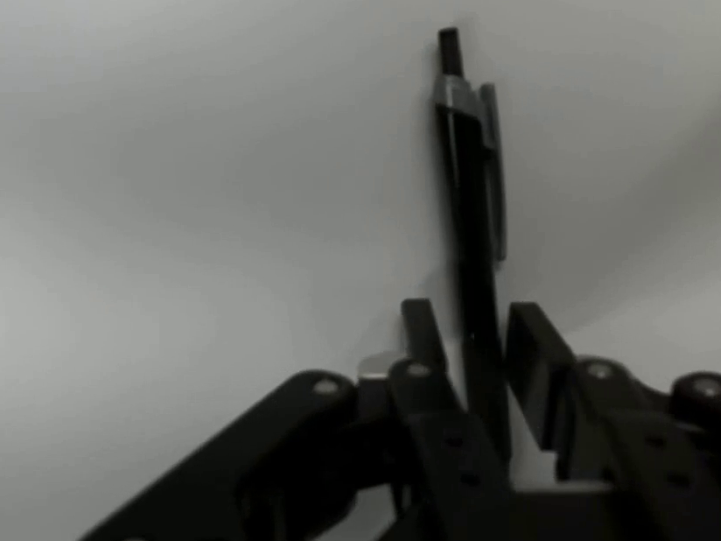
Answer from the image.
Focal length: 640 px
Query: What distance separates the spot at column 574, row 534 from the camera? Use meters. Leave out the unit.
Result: 0.087
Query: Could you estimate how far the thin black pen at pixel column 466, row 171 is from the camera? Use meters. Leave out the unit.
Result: 0.159
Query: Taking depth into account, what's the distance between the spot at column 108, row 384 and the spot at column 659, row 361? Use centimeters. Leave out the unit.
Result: 16.0
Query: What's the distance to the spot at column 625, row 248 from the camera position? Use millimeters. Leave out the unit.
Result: 175
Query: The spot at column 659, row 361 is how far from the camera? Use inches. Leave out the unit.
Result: 7.5
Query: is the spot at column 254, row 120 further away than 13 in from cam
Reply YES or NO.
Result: NO.
